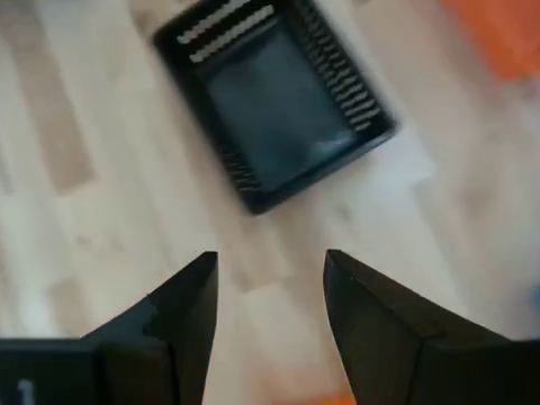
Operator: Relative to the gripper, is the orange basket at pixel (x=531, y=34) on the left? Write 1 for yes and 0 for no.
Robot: 0
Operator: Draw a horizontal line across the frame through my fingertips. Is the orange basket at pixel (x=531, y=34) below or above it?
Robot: Above
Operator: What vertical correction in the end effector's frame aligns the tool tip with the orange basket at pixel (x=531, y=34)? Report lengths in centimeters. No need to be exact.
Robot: Up: 8 centimeters
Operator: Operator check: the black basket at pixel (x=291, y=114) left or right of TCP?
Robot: Right
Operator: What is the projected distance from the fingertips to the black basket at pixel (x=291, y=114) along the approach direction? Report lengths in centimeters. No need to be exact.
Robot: Roughly 21 centimeters
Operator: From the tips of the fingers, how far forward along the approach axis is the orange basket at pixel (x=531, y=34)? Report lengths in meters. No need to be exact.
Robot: Roughly 0.20 meters
